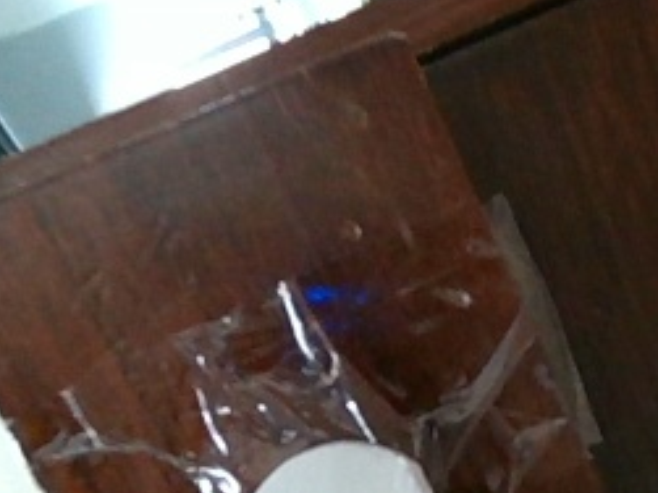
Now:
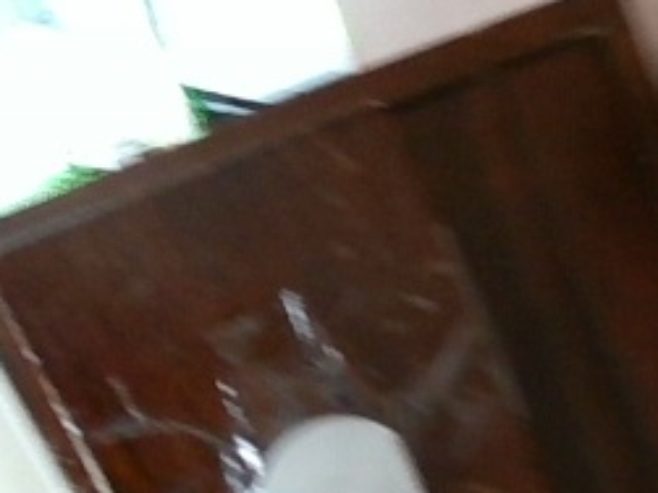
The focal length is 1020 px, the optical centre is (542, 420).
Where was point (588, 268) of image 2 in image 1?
out of view
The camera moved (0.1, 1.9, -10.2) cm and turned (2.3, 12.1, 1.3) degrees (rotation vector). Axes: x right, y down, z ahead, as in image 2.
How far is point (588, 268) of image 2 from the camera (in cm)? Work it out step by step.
In image 1: out of view, so can't triangulate
Depth by eye ≈ 33.3 cm
